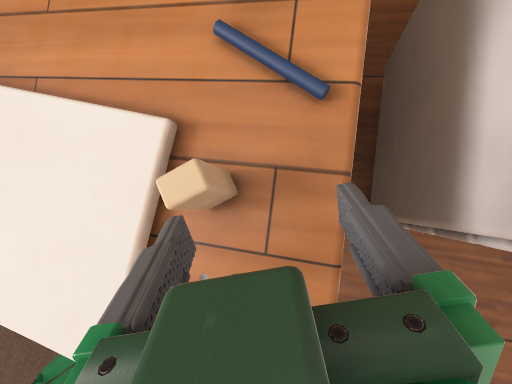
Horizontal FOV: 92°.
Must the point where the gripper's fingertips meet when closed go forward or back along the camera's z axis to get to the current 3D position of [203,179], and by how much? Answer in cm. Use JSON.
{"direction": "forward", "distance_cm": 2.8}

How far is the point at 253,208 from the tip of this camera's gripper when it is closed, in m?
0.100

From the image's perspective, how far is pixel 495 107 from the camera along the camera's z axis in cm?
29.7

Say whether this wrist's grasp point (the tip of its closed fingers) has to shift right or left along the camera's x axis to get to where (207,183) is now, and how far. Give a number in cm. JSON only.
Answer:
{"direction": "left", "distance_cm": 4.0}

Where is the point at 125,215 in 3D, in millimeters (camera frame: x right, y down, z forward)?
(-138, 25, 264)

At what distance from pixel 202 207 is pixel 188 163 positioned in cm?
6.2

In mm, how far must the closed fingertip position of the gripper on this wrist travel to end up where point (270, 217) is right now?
97

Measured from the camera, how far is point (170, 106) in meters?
0.285

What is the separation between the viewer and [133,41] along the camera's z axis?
0.989ft

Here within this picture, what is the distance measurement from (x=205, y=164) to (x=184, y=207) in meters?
0.040

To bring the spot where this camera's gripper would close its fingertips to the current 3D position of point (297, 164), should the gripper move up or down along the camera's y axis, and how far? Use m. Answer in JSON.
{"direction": "up", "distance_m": 0.045}

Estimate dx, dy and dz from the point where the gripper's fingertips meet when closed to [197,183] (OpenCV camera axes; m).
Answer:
(-0.047, -0.023, 0.028)

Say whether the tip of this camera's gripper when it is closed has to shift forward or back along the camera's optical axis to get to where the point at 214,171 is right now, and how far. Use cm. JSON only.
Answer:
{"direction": "forward", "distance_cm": 5.7}

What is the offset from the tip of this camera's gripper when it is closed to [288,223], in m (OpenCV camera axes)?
(0.029, 0.015, 0.091)

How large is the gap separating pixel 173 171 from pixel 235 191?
7.5 cm

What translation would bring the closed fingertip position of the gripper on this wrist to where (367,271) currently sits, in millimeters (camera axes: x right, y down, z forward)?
(48, 20, -43)

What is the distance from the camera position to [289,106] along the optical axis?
0.256 m

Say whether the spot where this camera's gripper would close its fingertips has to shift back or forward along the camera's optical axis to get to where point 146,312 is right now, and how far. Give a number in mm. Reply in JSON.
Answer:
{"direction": "back", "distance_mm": 62}

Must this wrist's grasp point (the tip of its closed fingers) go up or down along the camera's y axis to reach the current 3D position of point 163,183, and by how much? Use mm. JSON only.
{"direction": "up", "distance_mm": 23}

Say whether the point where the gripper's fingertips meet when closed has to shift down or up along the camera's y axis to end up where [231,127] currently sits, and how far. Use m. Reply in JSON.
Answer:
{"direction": "up", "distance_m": 0.086}
